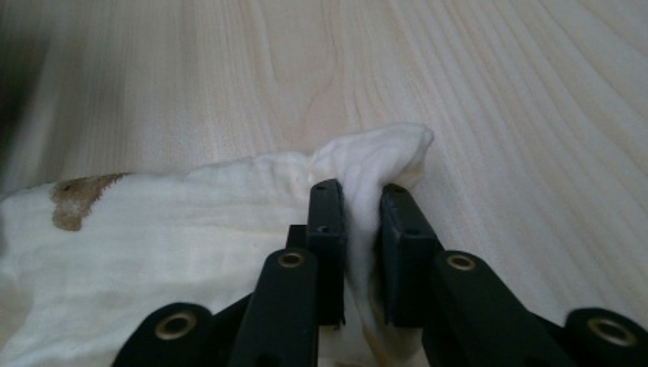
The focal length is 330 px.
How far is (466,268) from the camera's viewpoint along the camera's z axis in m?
0.065

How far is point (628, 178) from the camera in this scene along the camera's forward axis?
0.371 ft

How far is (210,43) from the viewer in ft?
0.526

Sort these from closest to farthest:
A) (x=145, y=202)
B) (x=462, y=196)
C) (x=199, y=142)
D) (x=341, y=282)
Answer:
(x=341, y=282) → (x=145, y=202) → (x=462, y=196) → (x=199, y=142)

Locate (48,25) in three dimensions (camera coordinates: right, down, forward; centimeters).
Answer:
(-15.1, -8.7, 18.1)

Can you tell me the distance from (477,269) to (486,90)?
3.71 inches

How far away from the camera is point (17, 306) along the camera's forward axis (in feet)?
0.292

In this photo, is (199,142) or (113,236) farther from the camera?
(199,142)

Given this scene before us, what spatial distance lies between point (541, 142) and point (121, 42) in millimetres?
198

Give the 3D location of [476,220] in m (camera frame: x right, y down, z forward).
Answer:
(0.052, 0.013, 0.112)

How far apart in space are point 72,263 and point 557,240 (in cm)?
14.5

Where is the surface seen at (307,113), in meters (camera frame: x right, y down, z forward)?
(-0.006, -0.029, 0.137)

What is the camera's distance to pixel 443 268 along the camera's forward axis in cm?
6.5

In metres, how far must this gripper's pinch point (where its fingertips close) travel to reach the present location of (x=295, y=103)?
0.053

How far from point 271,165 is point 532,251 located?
0.288 ft

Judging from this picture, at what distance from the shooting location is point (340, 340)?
8.3 cm

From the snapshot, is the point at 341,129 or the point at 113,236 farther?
the point at 341,129

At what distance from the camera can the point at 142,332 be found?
53mm

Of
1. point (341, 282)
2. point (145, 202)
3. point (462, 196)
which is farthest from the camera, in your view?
point (462, 196)

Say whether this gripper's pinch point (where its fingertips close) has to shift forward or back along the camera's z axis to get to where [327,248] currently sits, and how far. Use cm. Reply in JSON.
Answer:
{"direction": "back", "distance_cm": 4.1}

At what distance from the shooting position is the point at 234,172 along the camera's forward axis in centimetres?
9.9

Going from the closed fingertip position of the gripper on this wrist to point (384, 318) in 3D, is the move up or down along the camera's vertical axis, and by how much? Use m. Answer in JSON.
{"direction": "down", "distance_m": 0.027}

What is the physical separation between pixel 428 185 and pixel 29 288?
4.84 inches

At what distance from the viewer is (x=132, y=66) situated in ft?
0.526

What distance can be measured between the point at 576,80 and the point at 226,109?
14.3 centimetres

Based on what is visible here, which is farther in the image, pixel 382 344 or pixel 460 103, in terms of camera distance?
pixel 460 103

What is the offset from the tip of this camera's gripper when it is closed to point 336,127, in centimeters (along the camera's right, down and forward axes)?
(-0.3, -2.9, 2.1)
